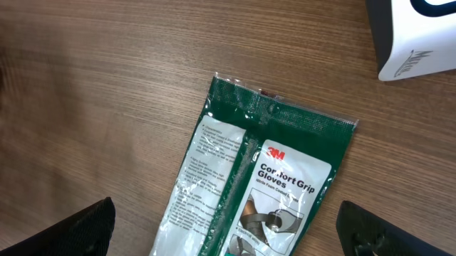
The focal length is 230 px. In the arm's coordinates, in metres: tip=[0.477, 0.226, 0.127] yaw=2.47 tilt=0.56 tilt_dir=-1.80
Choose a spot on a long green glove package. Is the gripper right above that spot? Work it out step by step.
Long green glove package: at (266, 148)
Where the gripper would land: (260, 175)
Offset right in the picture ≈ 0.006 m
Offset up in the picture ≈ 0.024 m
Picture right, in the arm's axes = (cos(yaw), sin(yaw)) = (cos(2.47), sin(2.47)) = (-0.783, 0.622)
Picture up, in the arm's axes = (-sin(yaw), cos(yaw)) = (-0.622, -0.783)
Move = offset right · picture right + offset up · picture up = 0.006 · (-0.783, 0.622) + 0.024 · (-0.622, -0.783) = (-0.020, -0.015) m
New position = tip + move = (0.477, 0.226) + (-0.020, -0.015) = (0.457, 0.211) m
Length of the move = √((-0.020)² + (-0.015)²) = 0.025 m
Lined up (within 0.02 m)? 0.025 ≥ 0.02, so no
